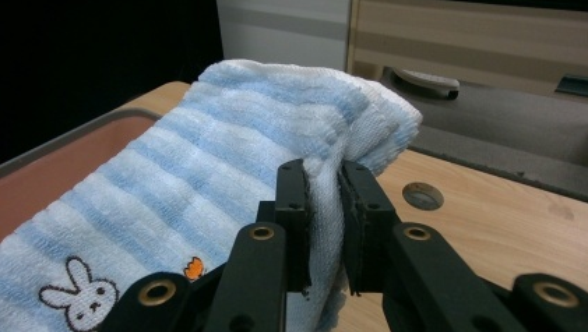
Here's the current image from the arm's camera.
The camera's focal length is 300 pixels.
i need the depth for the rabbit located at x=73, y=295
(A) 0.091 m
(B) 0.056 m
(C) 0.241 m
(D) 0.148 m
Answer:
(A)
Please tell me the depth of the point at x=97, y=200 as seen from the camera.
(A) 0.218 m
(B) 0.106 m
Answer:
(B)
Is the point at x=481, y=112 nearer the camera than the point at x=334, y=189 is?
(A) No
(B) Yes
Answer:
(A)
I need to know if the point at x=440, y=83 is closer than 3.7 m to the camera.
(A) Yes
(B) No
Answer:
(A)
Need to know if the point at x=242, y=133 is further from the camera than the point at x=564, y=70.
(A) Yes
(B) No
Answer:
(B)
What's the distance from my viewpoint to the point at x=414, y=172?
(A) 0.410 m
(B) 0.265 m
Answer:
(A)
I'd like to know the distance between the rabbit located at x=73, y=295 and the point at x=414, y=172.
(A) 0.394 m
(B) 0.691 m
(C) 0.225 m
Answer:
(A)
